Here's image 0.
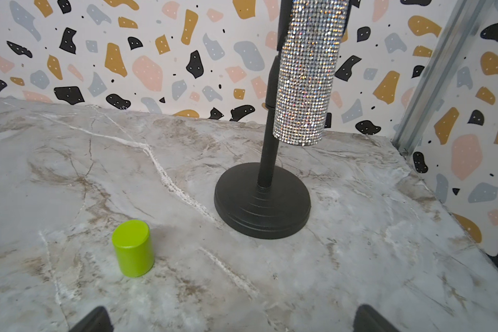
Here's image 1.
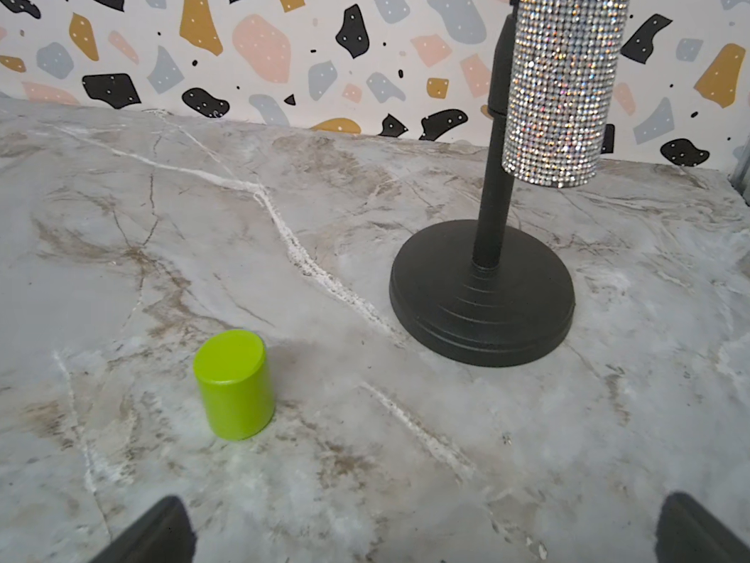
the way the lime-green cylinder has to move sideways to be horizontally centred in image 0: right.
